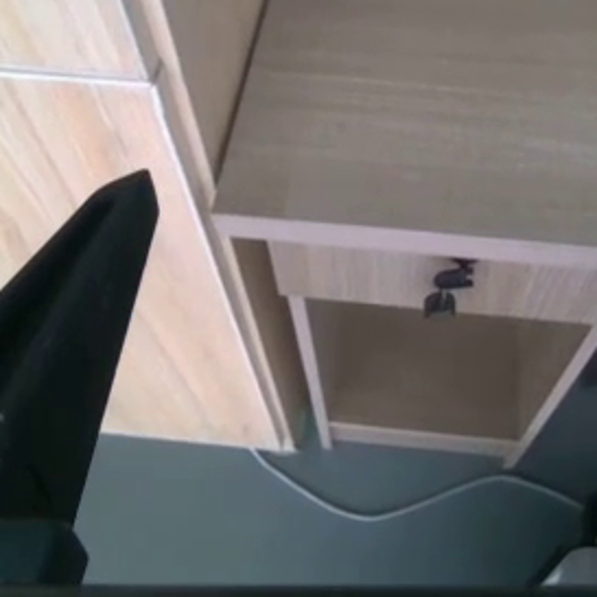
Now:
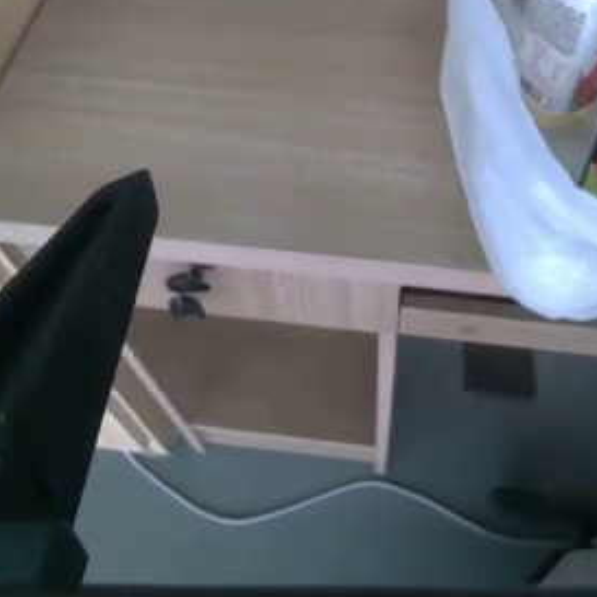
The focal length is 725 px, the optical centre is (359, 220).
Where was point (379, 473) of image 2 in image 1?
[508, 468]
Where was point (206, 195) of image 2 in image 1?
[483, 192]
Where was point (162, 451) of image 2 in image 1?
[291, 448]
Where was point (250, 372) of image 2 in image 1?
[383, 369]
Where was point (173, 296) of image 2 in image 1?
[434, 293]
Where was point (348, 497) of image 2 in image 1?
[476, 492]
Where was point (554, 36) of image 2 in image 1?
out of view
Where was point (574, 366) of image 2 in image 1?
out of view
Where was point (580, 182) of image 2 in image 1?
out of view
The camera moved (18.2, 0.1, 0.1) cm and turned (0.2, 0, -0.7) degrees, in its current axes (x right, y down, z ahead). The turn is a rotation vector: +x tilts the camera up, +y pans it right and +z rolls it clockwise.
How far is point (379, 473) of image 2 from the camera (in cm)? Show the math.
In image 1: (508, 468)
Lens distortion: small
With the camera's turn undone = (508, 468) rotated by (-0.2, 0, 0.7) degrees = (505, 473)
Disparity in x = 505 - 379 = 126 px
Pixels from centre = 505 - 359 = 146 px
Depth = (focal length * move right - pixels from centre * move ahead) / disparity = (725 * 18.2 - 146 * 0.1) / 126 = (13195 - 14.6) / 126 = 13180.4 / 126 = 104.6 cm
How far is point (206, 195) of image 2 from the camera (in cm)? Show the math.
In image 1: (483, 192)
Lens distortion: small
With the camera's turn undone = (483, 192) rotated by (-0.2, 0, 0.7) degrees = (483, 196)
Disparity in x = 483 - 206 = 277 px
Pixels from centre = 483 - 359 = 124 px
Depth = (focal length * move right - pixels from centre * move ahead) / disparity = (725 * 18.2 - 124 * 0.1) / 277 = (13195 - 12.4) / 277 = 13182.6 / 277 = 47.6 cm
